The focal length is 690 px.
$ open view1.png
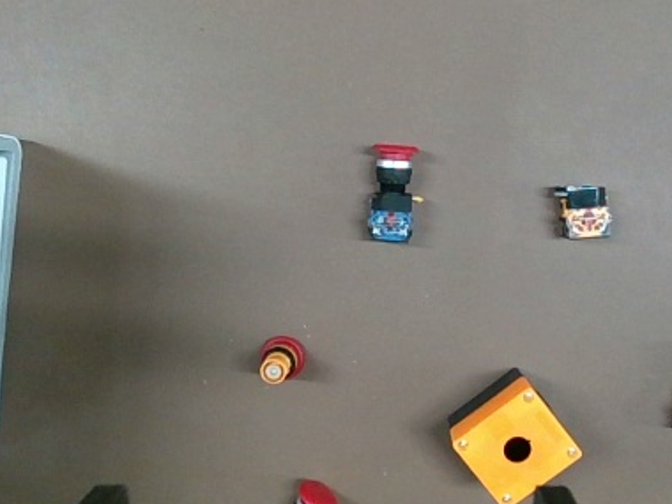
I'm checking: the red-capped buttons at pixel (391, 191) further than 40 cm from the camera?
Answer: yes
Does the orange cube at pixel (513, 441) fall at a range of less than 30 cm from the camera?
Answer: no
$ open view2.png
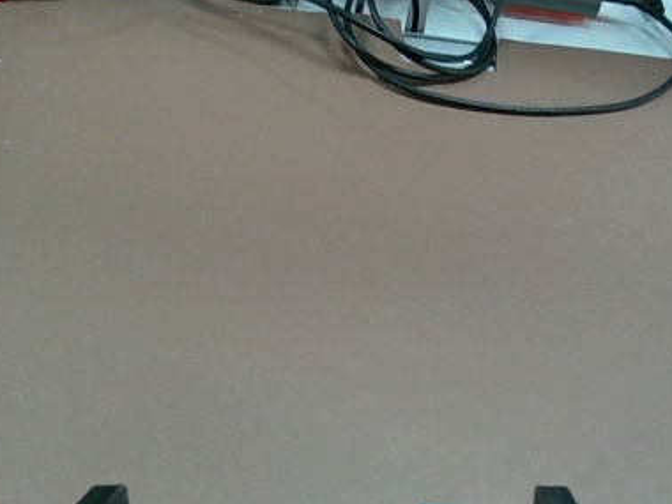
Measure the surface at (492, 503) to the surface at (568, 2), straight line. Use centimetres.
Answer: 43.0 cm
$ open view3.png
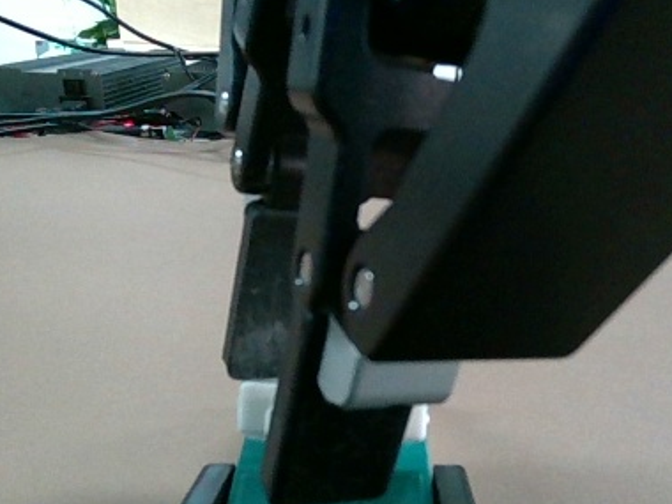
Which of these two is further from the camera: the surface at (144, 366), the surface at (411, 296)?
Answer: the surface at (144, 366)
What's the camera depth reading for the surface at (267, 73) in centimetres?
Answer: 13.7 cm
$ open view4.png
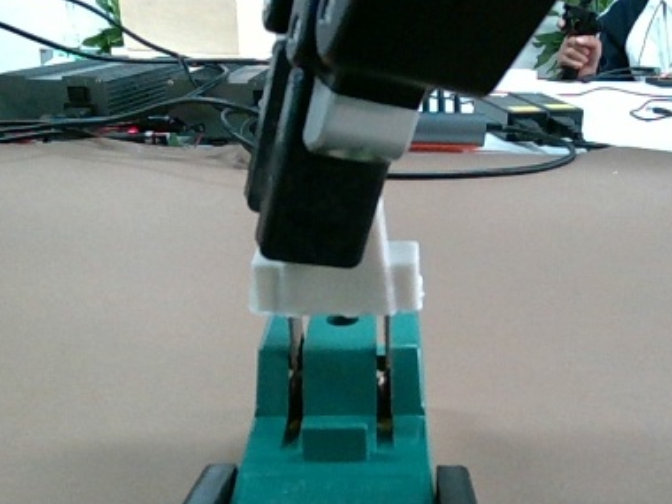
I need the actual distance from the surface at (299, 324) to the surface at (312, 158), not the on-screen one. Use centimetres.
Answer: 6.0 cm
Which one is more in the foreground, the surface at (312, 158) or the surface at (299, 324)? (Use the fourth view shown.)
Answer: the surface at (312, 158)
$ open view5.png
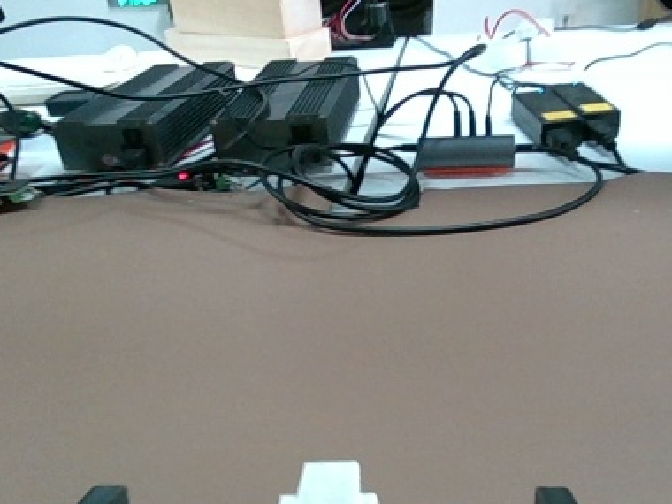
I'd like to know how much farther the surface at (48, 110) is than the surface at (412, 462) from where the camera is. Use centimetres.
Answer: 65.2 cm
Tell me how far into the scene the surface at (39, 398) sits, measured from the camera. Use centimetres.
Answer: 41.9 cm
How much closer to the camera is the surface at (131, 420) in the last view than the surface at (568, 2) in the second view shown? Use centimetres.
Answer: 18.6 cm
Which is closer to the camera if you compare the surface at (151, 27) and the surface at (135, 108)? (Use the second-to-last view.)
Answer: the surface at (135, 108)
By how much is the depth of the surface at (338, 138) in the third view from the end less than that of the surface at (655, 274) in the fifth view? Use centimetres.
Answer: 35.2 cm
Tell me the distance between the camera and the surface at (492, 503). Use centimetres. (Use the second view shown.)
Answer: 35.2 cm
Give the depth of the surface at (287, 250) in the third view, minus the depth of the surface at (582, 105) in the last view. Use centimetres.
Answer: -56.5 cm
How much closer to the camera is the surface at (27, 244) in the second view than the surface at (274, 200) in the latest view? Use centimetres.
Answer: 18.5 cm
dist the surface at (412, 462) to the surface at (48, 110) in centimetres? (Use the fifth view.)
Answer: 83.9 cm
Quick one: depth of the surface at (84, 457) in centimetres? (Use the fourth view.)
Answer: 20.8 cm
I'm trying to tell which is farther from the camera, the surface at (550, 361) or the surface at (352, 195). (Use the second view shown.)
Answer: the surface at (352, 195)
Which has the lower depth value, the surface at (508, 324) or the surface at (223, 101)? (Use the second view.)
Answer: the surface at (508, 324)
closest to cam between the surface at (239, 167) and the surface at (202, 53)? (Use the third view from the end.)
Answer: the surface at (239, 167)
